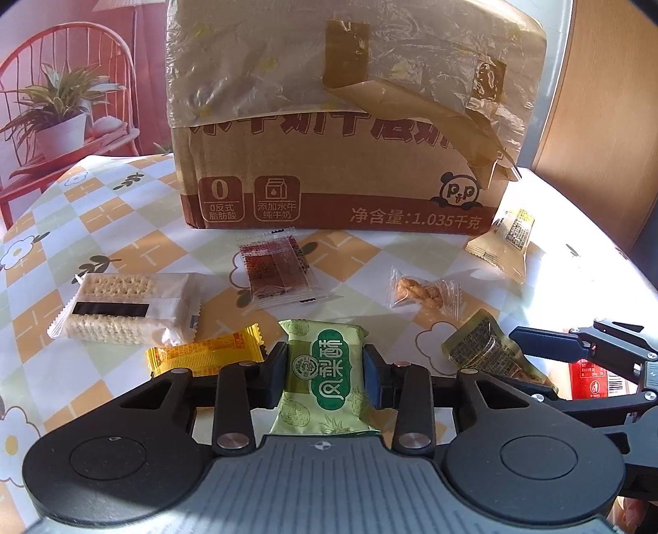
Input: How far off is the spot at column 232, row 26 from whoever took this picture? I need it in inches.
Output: roughly 5.4 in
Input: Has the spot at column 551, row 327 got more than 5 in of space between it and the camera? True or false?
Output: true
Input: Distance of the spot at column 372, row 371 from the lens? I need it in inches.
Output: roughly 4.3 in
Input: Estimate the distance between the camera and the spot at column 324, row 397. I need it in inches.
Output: roughly 4.7 in
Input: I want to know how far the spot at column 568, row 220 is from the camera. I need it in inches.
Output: roughly 13.8 in
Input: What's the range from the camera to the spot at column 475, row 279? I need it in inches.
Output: roughly 9.2 in
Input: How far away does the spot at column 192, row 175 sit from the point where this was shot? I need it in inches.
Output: roughly 8.2 in
